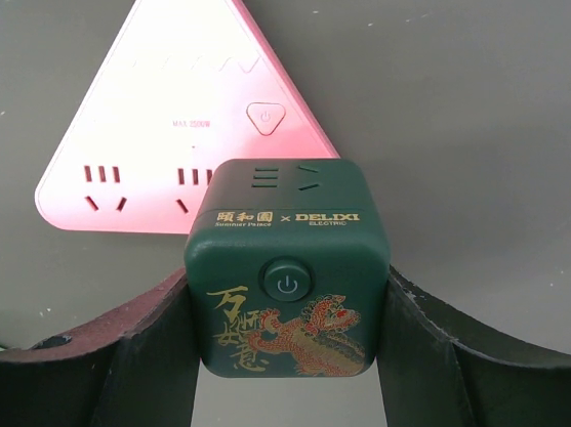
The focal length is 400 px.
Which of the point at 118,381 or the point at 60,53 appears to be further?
the point at 60,53

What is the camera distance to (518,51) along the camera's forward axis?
0.20 metres

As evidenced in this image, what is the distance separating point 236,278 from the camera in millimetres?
110

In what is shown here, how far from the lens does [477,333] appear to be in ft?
0.27

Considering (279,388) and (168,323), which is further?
(279,388)

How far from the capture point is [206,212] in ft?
0.39

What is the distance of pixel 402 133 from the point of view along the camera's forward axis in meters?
0.21

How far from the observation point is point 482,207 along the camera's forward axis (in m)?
0.21

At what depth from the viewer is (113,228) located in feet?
0.62

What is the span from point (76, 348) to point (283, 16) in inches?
7.07

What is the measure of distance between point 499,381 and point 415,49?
18.4cm

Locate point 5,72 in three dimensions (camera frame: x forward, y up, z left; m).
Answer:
(0.209, 0.072, 0.143)

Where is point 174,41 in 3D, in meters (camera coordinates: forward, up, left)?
(0.168, 0.072, 0.046)

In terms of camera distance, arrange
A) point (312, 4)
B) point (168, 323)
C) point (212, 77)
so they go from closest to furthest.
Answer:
point (168, 323)
point (212, 77)
point (312, 4)

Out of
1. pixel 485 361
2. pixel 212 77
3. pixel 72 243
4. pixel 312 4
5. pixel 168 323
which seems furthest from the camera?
pixel 72 243

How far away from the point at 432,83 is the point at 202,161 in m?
0.12

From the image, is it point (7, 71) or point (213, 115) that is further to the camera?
point (7, 71)

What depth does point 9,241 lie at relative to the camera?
8.91 inches

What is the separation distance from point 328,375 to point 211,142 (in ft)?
0.35

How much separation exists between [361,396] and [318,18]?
21.3 cm

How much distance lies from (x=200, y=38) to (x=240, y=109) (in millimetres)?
33

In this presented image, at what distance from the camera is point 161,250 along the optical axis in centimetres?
22.4

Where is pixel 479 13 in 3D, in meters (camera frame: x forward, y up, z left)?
(0.196, 0.100, -0.097)
